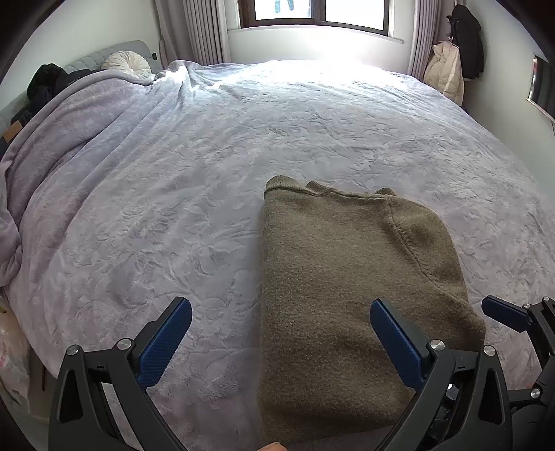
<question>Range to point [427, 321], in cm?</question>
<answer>13.5</answer>
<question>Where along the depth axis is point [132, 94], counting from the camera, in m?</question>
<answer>0.574</answer>
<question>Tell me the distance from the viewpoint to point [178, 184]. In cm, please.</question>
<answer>33.9</answer>
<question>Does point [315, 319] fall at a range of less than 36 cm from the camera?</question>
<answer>Yep.</answer>
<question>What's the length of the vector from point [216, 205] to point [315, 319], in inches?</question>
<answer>8.6</answer>
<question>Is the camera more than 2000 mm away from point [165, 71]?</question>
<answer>Nope.</answer>
